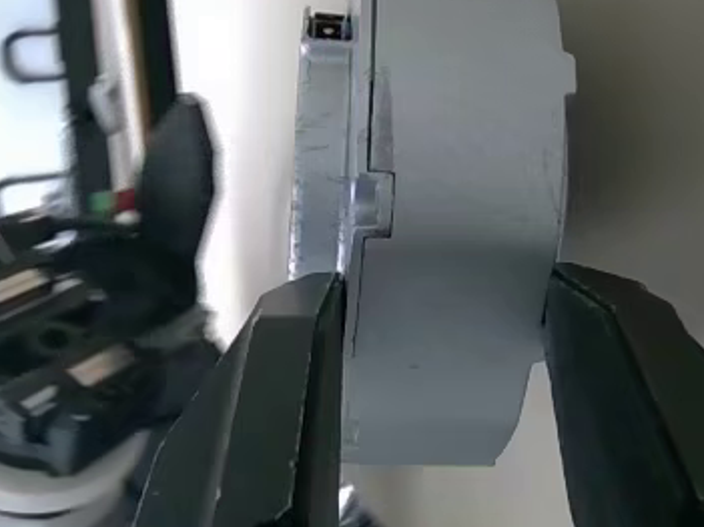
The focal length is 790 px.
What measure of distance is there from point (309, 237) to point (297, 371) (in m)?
0.041

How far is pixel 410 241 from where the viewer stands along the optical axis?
94 mm

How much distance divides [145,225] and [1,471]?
84mm

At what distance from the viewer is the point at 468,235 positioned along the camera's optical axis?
0.094 meters

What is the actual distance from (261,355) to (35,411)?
131 millimetres

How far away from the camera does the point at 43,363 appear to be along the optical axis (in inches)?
7.63

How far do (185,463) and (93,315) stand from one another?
0.149m

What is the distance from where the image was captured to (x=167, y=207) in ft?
0.796

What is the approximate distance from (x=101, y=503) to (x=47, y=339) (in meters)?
0.050

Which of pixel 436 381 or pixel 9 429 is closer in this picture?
pixel 436 381

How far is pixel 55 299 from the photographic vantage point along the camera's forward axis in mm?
203

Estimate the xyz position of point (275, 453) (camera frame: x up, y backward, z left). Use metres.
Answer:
(-0.015, -0.065, 0.006)

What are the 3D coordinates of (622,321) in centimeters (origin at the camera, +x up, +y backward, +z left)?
(-0.6, -8.0, -2.7)

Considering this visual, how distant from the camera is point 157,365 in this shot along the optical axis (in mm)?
210

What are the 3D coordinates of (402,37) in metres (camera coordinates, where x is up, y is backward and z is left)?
(0.027, -0.094, -0.006)

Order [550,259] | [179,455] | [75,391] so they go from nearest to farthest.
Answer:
[179,455]
[550,259]
[75,391]

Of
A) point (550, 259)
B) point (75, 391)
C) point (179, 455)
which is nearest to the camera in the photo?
point (179, 455)

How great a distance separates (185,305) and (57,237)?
56mm

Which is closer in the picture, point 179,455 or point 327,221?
point 179,455

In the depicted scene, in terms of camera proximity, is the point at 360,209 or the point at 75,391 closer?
the point at 360,209

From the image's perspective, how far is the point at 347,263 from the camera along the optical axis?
9.6 cm

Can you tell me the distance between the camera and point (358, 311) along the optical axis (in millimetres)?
98

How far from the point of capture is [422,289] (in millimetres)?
97
